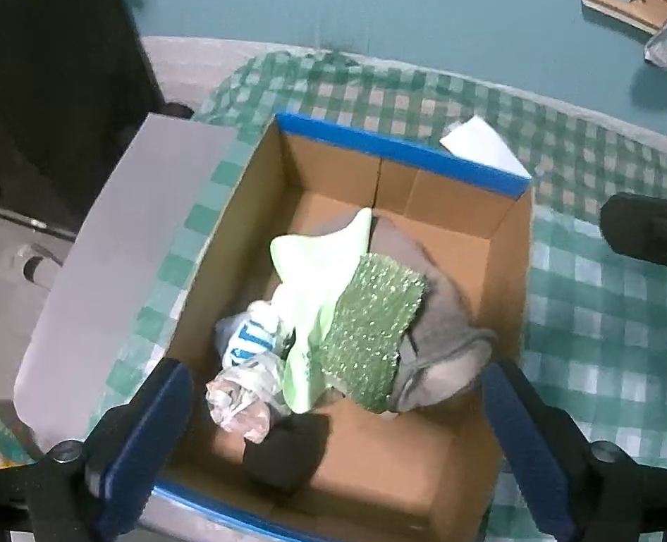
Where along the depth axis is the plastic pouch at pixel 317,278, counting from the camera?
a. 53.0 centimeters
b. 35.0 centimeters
b
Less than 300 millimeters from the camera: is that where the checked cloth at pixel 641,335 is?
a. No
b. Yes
a
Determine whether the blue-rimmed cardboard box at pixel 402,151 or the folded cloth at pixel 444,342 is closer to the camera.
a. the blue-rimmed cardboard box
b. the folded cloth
b
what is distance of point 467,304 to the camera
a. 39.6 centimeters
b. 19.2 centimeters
a
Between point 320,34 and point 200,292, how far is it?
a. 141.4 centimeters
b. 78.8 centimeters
b
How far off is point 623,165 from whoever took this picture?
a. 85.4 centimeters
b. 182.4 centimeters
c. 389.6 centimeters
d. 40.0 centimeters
a
